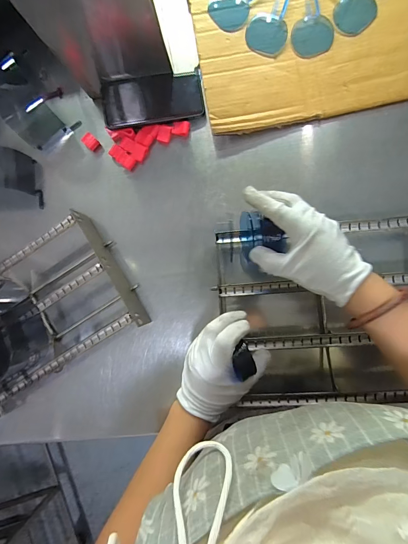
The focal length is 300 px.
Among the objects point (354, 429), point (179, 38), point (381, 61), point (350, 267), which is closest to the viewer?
point (354, 429)

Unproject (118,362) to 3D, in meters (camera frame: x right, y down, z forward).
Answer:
(-0.139, 0.147, 0.491)

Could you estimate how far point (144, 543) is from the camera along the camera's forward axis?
21.5cm

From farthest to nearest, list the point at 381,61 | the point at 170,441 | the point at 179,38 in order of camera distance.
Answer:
the point at 179,38 > the point at 381,61 > the point at 170,441

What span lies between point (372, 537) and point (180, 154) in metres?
0.502

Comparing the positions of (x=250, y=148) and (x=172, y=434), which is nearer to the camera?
(x=172, y=434)

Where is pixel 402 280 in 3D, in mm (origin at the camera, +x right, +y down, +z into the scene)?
(261, 11, 397)

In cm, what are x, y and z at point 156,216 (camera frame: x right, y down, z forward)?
(-7.9, -9.4, 50.7)

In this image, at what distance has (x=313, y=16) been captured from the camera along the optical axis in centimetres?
47.5

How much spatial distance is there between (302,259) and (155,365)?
0.956 feet

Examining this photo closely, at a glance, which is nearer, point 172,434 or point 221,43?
point 172,434

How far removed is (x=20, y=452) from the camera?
1.408 metres

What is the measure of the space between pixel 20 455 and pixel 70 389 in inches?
50.87

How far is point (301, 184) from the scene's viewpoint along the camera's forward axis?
1.571 feet

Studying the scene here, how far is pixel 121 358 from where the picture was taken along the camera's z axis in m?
0.491

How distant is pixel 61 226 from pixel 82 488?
1377 mm

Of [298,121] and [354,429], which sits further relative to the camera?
[298,121]

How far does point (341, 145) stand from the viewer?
1.558ft

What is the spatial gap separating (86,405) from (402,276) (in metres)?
0.510

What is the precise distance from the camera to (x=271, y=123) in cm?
48.1

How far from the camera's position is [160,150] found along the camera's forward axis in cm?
50.9

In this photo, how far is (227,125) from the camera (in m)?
0.480

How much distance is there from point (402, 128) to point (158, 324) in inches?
19.17
